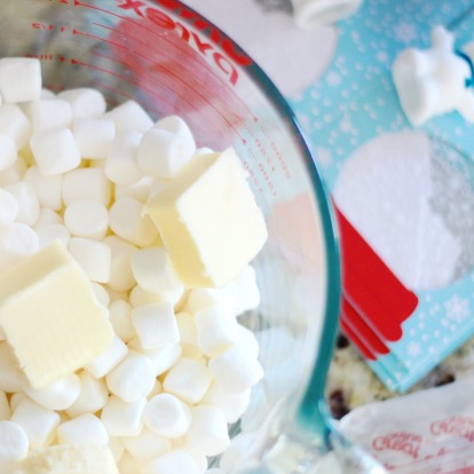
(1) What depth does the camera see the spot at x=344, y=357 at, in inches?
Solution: 18.4
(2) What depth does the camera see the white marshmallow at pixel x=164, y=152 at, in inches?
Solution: 15.3
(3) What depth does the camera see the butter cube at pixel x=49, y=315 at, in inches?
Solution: 14.7
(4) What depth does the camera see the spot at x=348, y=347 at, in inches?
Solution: 18.4
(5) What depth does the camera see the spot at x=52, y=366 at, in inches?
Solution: 14.8
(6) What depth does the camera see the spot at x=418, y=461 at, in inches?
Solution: 18.6
